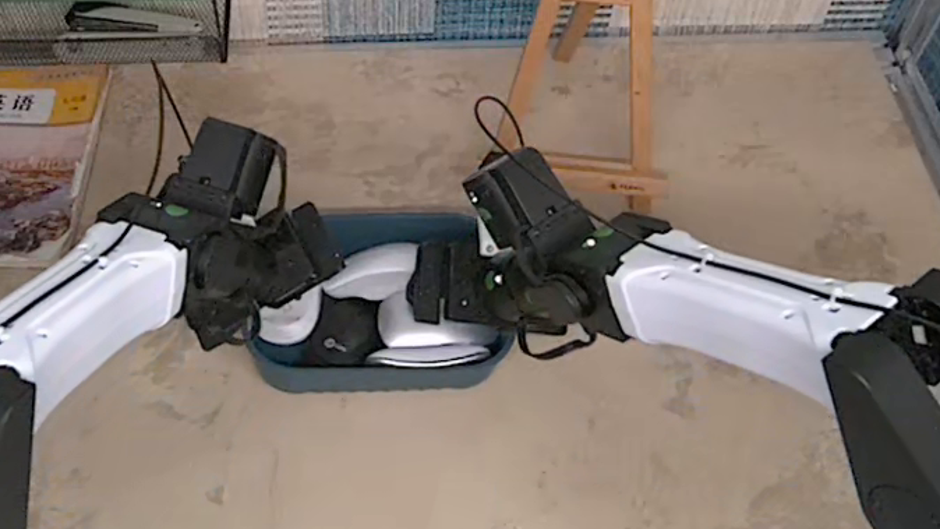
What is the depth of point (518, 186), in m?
0.752
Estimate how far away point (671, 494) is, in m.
0.900
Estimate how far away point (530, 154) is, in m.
0.762
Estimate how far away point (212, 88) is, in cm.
119.2
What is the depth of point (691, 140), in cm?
113.8
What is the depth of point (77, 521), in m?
0.890
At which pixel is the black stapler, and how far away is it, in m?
(88, 14), 1.120 m
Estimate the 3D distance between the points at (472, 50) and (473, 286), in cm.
45.7
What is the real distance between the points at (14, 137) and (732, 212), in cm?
76.3
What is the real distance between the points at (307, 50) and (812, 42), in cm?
59.6
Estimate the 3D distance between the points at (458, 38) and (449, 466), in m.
0.530
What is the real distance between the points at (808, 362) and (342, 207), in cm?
62.9
